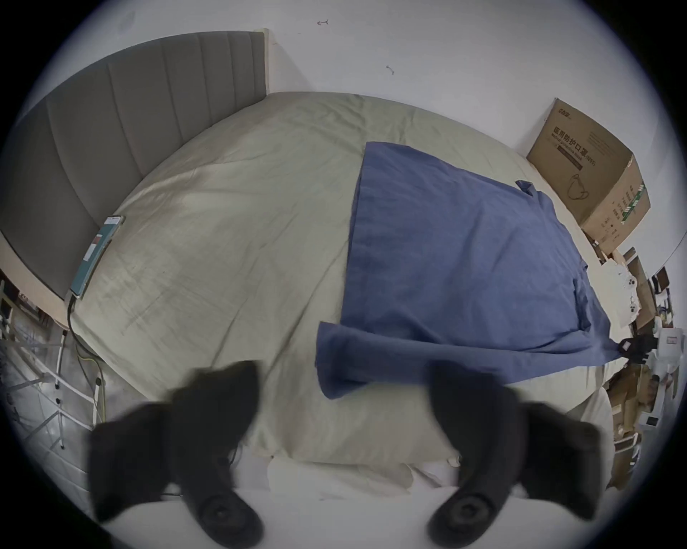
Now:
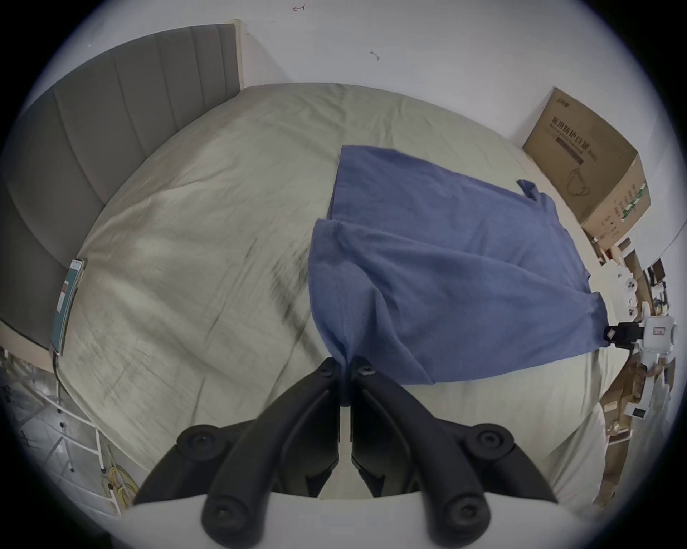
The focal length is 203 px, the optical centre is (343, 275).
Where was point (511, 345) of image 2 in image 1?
[510, 295]
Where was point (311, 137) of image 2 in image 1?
[339, 135]
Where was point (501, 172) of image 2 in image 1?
[501, 172]
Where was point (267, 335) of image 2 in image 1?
[310, 260]
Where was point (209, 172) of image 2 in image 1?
[252, 154]
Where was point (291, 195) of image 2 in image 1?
[326, 173]
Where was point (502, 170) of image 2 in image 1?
[502, 171]
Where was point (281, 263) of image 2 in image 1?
[321, 214]
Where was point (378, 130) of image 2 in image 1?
[393, 134]
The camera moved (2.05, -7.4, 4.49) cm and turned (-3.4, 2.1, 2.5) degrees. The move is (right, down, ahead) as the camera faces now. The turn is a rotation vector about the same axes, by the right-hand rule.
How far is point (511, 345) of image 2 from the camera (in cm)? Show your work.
Same point in image 1: (510, 295)
Lens distortion: too large to triangulate
Depth ~ 16.8 cm
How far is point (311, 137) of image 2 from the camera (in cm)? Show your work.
Same point in image 1: (339, 135)
Lens distortion: too large to triangulate
Depth ~ 31.1 cm
